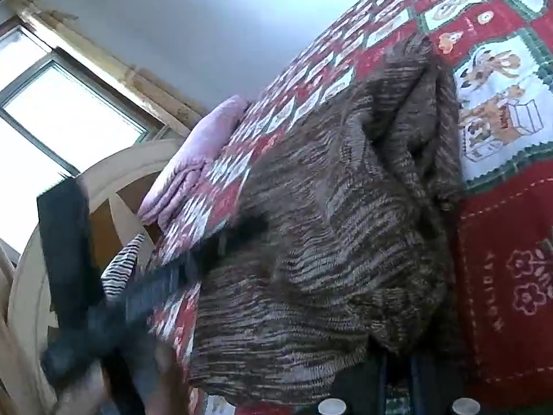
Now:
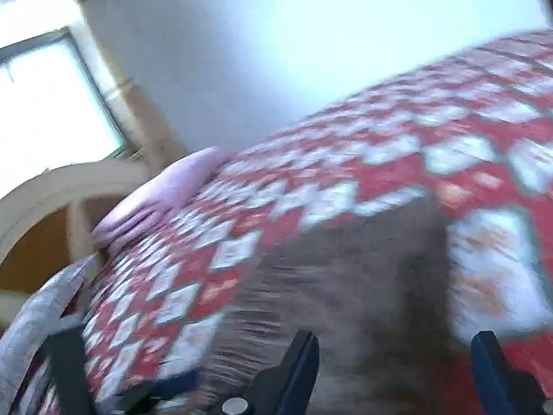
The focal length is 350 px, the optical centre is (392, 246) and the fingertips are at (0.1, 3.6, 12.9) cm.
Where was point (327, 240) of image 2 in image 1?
[318, 118]
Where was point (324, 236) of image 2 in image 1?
[317, 116]
